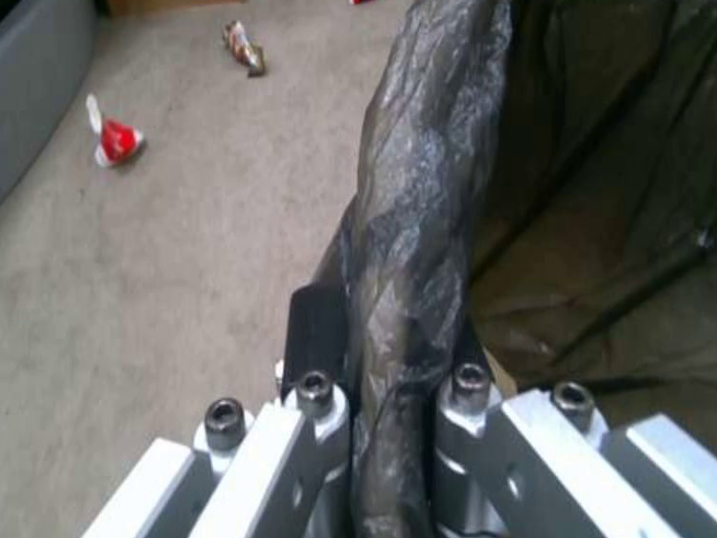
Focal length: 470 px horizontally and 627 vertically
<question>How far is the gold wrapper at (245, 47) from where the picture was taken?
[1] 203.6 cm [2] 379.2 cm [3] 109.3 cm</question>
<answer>[3] 109.3 cm</answer>
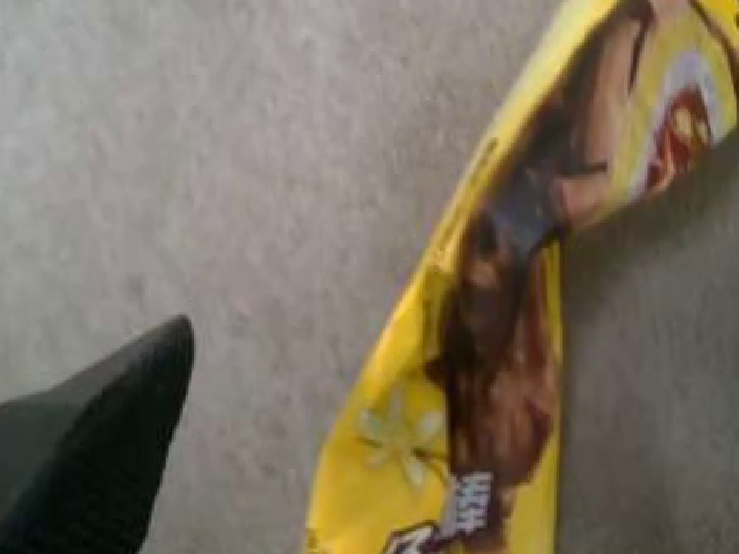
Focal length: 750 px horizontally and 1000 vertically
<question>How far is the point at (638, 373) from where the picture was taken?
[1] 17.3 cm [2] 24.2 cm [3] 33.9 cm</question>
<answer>[1] 17.3 cm</answer>
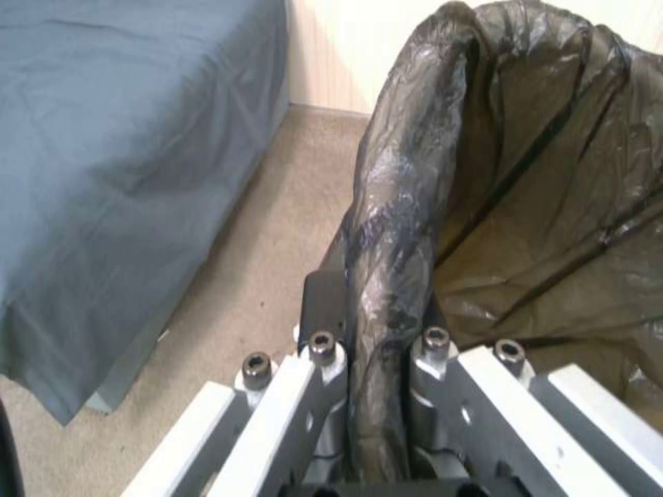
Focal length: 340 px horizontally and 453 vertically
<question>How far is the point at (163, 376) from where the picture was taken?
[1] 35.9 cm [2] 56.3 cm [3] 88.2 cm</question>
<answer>[2] 56.3 cm</answer>
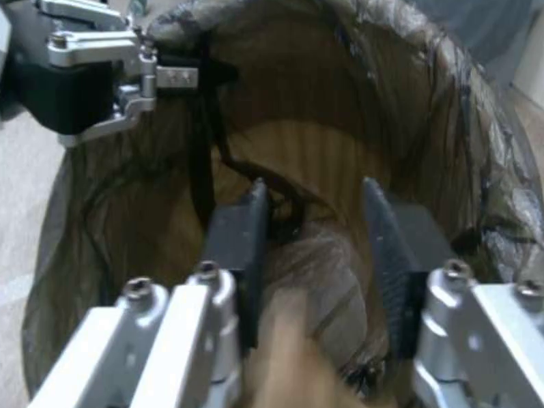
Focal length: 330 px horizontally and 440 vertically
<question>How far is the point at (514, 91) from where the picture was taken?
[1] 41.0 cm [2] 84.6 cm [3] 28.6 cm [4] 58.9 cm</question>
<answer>[2] 84.6 cm</answer>
